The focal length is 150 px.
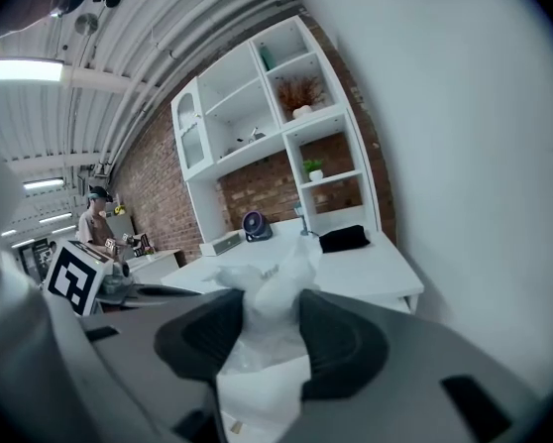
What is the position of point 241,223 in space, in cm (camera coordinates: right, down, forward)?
(-28.0, 1.7, 117.3)

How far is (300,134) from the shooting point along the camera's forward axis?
2.051 feet

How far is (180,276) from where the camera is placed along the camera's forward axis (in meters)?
0.637

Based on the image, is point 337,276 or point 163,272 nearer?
point 337,276

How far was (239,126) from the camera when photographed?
88.9cm

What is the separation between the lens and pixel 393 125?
473mm

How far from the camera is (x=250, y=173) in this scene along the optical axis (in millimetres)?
1042

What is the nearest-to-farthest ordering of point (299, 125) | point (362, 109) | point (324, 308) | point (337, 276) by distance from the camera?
point (324, 308), point (337, 276), point (299, 125), point (362, 109)

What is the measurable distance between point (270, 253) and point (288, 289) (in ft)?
1.981

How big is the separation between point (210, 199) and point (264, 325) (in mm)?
1083

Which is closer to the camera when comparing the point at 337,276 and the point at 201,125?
the point at 337,276

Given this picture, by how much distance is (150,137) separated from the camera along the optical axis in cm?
140.6

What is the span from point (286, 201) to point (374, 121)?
729mm

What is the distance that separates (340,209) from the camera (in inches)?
34.62

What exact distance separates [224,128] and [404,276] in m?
1.131

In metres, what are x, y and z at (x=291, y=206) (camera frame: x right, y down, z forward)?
(0.103, -0.099, 0.993)

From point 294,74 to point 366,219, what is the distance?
0.825 meters

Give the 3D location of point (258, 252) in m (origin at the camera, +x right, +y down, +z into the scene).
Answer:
(-0.092, 0.155, 0.741)

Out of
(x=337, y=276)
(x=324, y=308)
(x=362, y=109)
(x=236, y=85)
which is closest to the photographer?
(x=324, y=308)

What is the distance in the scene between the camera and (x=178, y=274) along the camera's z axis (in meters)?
0.687

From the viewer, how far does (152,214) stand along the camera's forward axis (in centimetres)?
169.2

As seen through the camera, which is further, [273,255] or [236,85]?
[236,85]

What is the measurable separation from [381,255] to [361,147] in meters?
0.402
